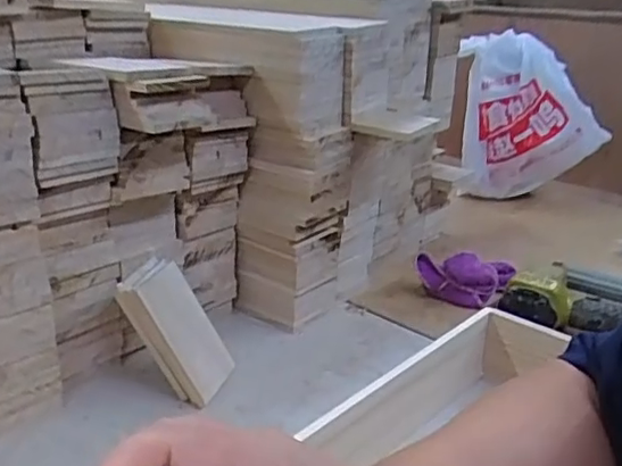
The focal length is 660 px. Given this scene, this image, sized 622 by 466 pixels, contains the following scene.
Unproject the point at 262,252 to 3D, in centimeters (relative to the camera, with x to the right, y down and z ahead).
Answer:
(-5.3, 2.2, 72.3)

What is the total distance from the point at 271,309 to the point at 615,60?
31.56 inches

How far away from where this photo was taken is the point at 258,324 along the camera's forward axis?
0.745 meters

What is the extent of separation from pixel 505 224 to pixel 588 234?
0.134 m

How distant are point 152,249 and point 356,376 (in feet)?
0.788

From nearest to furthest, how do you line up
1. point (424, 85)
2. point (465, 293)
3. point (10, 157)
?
point (10, 157) < point (465, 293) < point (424, 85)

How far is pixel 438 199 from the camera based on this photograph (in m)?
0.959

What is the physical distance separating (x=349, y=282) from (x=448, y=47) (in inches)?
14.72

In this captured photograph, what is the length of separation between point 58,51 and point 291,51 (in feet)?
0.779

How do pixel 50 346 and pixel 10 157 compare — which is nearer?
pixel 10 157

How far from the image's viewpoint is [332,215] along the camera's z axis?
723 millimetres

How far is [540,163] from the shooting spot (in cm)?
108.7

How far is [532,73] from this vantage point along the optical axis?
108.3cm

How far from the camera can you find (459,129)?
1274 millimetres

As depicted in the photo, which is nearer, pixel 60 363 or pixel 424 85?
pixel 60 363

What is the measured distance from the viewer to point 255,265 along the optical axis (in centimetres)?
73.8

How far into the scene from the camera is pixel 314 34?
25.63 inches

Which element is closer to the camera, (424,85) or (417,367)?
(417,367)

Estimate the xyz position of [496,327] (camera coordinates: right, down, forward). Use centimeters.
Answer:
(17.8, 9.1, 63.5)

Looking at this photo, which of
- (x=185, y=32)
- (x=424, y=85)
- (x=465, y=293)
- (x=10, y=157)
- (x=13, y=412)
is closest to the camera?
(x=10, y=157)

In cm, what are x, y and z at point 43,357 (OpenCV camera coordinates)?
(-23.3, 10.8, 57.8)

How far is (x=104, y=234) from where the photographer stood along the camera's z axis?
2.028 ft

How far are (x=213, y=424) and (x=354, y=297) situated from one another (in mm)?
585
